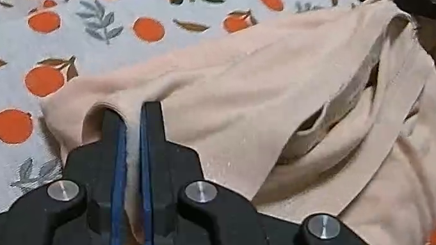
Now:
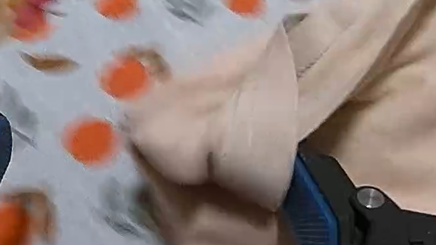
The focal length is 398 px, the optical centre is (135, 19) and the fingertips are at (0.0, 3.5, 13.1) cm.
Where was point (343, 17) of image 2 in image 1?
[232, 53]
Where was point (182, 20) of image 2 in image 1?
[94, 39]
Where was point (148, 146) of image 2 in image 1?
[56, 131]
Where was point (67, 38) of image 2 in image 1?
out of view
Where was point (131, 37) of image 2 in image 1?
[52, 47]
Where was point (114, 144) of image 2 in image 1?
[31, 129]
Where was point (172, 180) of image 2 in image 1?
[72, 159]
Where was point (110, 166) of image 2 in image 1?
[26, 146]
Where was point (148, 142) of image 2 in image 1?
[56, 129]
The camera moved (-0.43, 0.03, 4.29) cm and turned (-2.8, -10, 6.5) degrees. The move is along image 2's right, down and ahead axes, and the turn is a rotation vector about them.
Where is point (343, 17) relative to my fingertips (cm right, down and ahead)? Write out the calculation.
Same point in image 1: (232, 53)
Lens distortion: too large to triangulate
Depth ≈ 12.7 cm
Right of the camera ≈ 7.4 cm
Down from the camera ≈ -0.1 cm
From the fingertips = (right, down, depth) − fingertips = (7.4, -0.1, 12.7) − (0.0, 3.5, 13.1) = (7.4, -3.6, -0.4) cm
Between the fingers? no
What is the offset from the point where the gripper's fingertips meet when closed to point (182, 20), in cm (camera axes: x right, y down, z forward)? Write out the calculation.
Same point in image 1: (94, 39)
Lens distortion: small
With the camera's turn undone = (94, 39) rotated by (2.8, 10, -6.5) degrees = (165, 20)
Shift in x = 165 − 182 = -17 px
Pixels from centre = 165 − 135 = 30 px
Depth = (focal length × move right − pixels from centre × move ahead) / shift = (398 × (-0.43) − 30 × 4.29) / (-17) = (-171.14 − 128.7) / (-17) = -299.84 / (-17) = 17.6 cm
Right of the camera = (x − centre x) × depth / focal length = (182 − 135) × 17.6 / 398 = 2.1 cm
Down from the camera = (y − centre y) × depth / focal length = (20 − 19) × 17.6 / 398 = 0.0 cm
From the fingertips = (right, down, depth) − fingertips = (2.1, 0.0, 17.6) − (0.0, 3.5, 13.1) = (2.1, -3.5, 4.5) cm
Between the fingers? no
